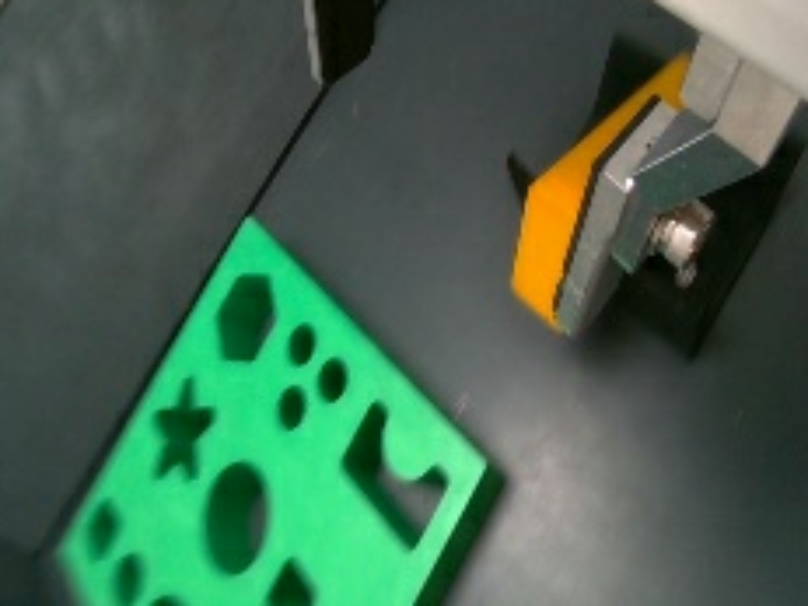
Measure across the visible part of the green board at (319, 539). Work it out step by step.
Physical size ≈ 24.4 cm
Opposite edges: (127, 430), (435, 605)
Size in pixels = √((435 − 127)² + (605 − 430)²) = 354 px
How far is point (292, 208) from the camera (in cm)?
46.5
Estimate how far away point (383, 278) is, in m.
0.414
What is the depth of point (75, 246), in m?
0.439
